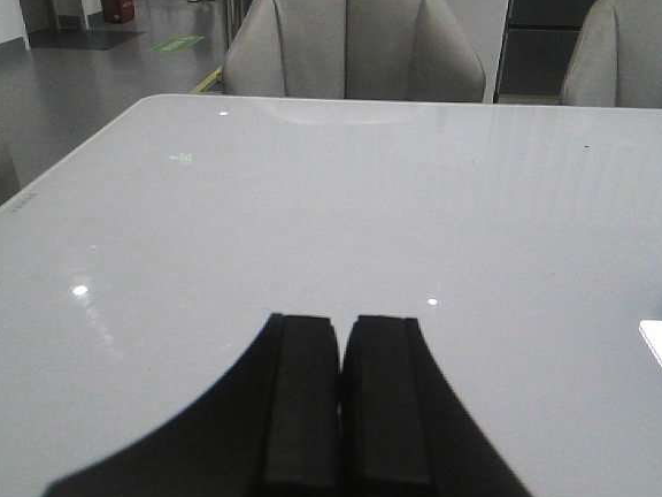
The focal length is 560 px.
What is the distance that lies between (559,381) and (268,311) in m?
0.195

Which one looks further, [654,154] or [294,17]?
[294,17]

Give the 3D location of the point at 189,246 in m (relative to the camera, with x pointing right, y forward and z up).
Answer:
(-0.120, 0.480, 0.002)

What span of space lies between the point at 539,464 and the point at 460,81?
2.768 feet

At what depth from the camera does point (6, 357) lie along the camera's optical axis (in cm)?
36.1

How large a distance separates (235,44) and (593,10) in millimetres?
634

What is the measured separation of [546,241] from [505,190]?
0.107 meters

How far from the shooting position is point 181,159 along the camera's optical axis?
653 mm

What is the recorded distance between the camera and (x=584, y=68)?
928 mm

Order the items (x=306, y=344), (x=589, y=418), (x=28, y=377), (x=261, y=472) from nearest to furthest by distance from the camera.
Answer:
1. (x=261, y=472)
2. (x=306, y=344)
3. (x=589, y=418)
4. (x=28, y=377)

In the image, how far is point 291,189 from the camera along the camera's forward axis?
0.583 meters

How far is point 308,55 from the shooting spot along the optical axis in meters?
1.083

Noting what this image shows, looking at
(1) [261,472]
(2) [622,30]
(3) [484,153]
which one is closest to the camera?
(1) [261,472]

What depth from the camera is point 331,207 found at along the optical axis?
0.546 m

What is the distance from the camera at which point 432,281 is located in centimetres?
43.5

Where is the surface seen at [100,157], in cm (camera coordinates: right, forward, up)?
(-26.4, 65.5, 10.5)

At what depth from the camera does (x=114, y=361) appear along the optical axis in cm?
35.7

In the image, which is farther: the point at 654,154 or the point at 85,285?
the point at 654,154

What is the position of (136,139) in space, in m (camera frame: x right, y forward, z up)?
(-0.241, 0.704, 0.135)

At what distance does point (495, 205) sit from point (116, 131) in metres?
0.483

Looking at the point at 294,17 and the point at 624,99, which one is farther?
the point at 294,17

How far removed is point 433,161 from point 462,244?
193 mm

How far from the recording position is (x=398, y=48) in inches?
42.19
